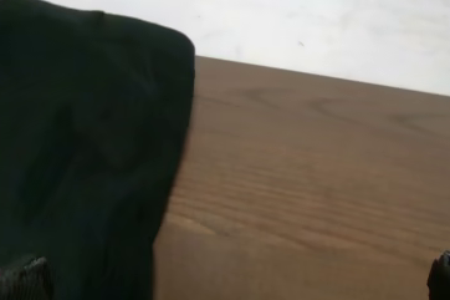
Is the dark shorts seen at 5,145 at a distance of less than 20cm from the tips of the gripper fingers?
No.
